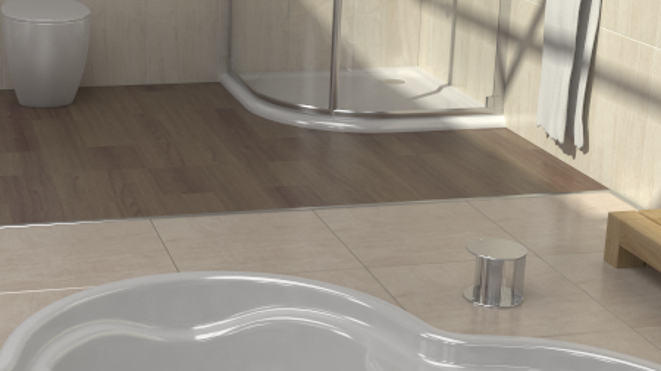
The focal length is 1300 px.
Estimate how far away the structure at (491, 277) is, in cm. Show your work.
Opposite edges: (495, 238), (495, 307)
Physical size ≈ 17.6 cm
Apparent size = 307 - 238 = 69 px
Depth = focal length · physical size / apparent size = 1300 · 17.6 / 69 = 331.6 cm
